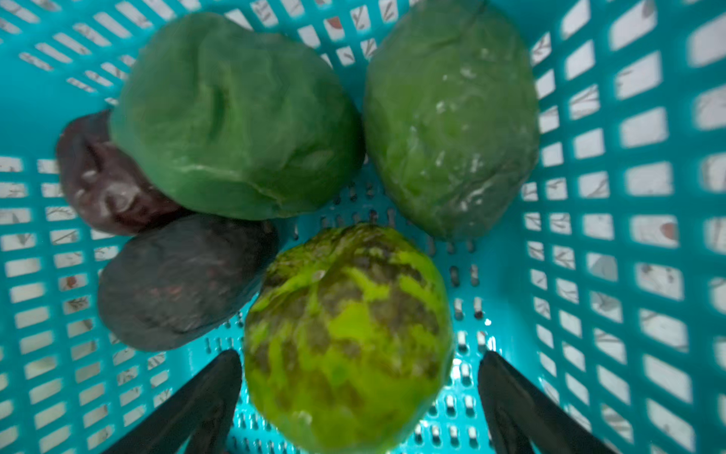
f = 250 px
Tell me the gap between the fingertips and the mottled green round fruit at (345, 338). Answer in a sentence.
The gap between the jaw tips and the mottled green round fruit at (345, 338) is about 0.035 m.
